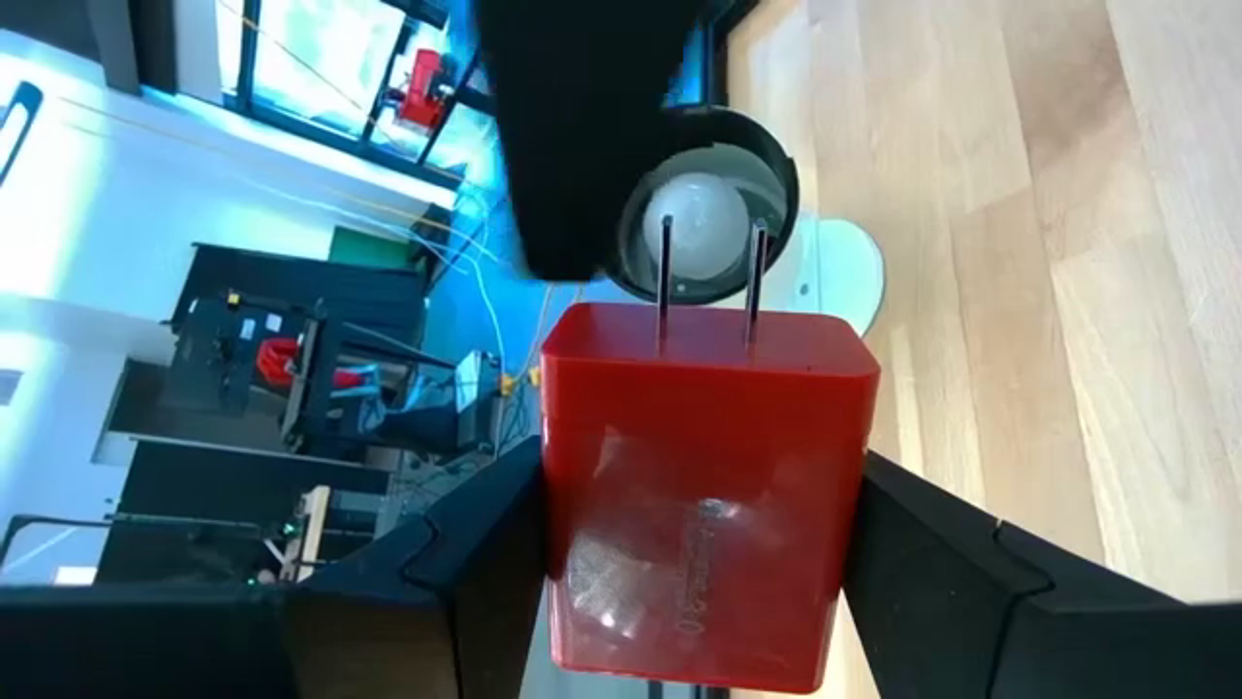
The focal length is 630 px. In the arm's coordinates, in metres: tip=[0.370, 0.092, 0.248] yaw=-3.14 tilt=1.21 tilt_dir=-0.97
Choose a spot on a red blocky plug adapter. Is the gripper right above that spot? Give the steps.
Red blocky plug adapter: at (699, 494)
Spot straight below the gripper: (1236, 603)
Gap right in the image ≈ 0.014 m, ignoring height (the point only appears left of the landing spot because of the viewpoint)
Gap up in the image ≈ -0.010 m, ignoring height (the point only appears above the landing spot because of the viewpoint)
Image right, in the arm's axes = (cos(yaw), sin(yaw)) = (cos(-3.14), sin(-3.14)) = (-1.000, -0.002)
Image up, in the arm's axes = (-sin(yaw), cos(yaw)) = (0.002, -1.000)
Move = gap right · image right + gap up · image up = 0.014 · (-1.000, -0.002) + (-0.010) · (0.002, -1.000) = (-0.014, 0.010) m
New position = tip + move = (0.370, 0.092) + (-0.014, 0.010) = (0.356, 0.102) m
Length of the move = √((-0.014)² + 0.010²) = 0.017 m
Lined up (within 0.02 m)? 0.017 < 0.02, so yes
